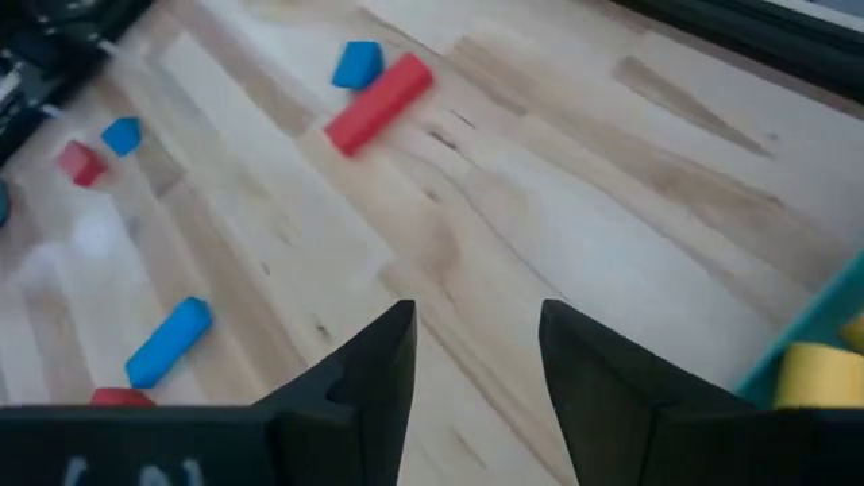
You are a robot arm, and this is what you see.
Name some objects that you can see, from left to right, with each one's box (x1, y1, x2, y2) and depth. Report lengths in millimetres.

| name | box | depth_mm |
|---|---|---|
| red block | [58, 140, 108, 188] | 462 |
| blue block | [101, 117, 142, 157] | 452 |
| blue block | [126, 297, 212, 389] | 329 |
| red block | [325, 53, 433, 157] | 327 |
| blue block | [332, 40, 383, 90] | 342 |
| teal tray | [737, 251, 864, 409] | 180 |
| yellow cylinder | [775, 343, 864, 408] | 170 |

